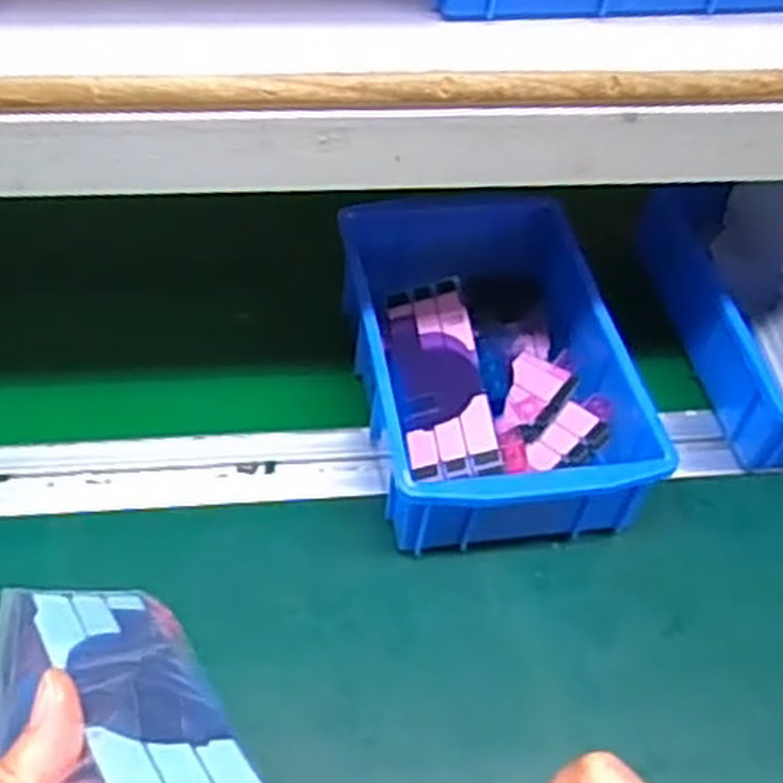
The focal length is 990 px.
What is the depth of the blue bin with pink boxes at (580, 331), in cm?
53.5
